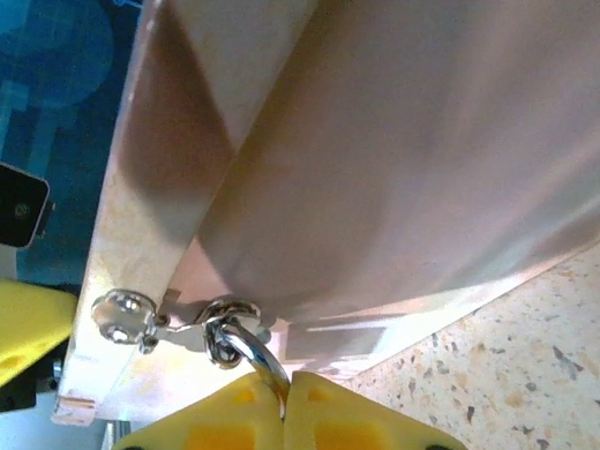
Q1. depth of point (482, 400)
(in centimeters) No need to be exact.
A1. 10 centimeters

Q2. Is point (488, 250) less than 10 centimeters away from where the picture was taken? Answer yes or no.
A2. yes

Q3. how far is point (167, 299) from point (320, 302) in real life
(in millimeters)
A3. 32 millimeters

